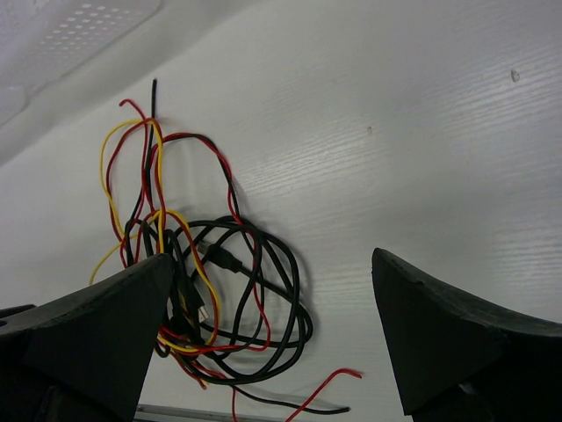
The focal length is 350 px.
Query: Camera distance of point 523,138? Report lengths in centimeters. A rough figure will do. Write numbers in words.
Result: twenty-one centimetres
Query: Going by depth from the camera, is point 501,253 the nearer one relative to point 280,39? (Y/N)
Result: Y
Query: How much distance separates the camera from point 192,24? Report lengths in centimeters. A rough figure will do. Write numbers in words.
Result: thirty-one centimetres
